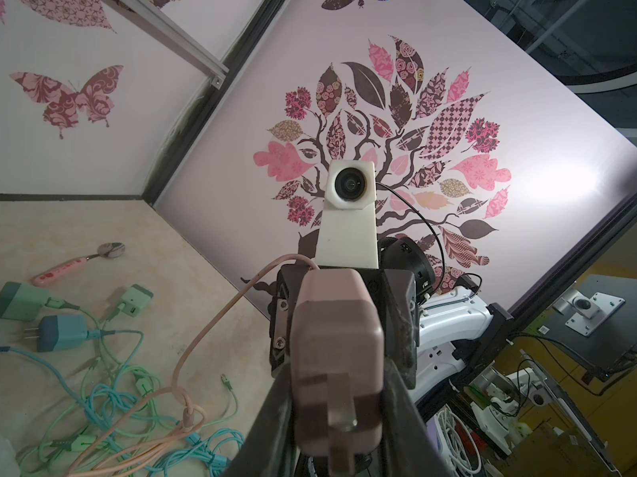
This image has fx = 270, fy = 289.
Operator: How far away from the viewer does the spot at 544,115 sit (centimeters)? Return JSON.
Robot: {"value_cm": 66.1}
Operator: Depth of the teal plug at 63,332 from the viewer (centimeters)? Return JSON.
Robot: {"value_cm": 40.1}
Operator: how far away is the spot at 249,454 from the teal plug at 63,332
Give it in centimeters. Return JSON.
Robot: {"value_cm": 49.0}
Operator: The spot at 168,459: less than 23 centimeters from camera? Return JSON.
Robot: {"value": false}
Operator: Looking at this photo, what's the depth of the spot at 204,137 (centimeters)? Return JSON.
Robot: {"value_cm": 85.4}
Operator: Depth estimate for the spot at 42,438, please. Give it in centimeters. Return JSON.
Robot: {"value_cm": 33.0}
